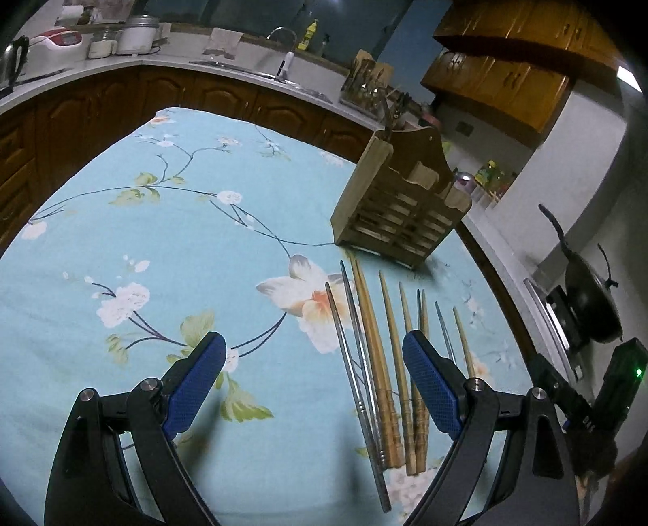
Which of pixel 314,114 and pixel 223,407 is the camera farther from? Pixel 314,114.
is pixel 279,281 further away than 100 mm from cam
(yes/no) Yes.
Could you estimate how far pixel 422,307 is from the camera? About 298 mm.
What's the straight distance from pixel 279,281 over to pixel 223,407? About 126 mm.
